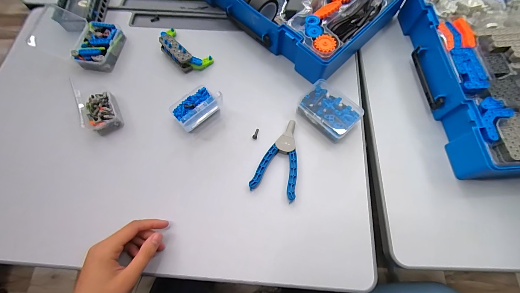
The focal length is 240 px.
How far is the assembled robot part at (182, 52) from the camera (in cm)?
44.8
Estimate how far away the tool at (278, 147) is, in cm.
38.1
